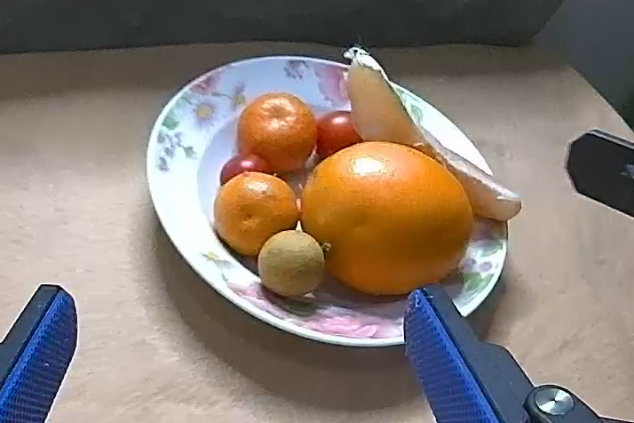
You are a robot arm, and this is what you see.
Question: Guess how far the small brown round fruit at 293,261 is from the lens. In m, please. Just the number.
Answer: 0.20

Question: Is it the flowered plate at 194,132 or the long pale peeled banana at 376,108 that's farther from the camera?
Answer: flowered plate

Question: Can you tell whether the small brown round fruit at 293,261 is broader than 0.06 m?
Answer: no

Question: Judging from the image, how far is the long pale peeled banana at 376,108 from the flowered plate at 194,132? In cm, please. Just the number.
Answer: 9

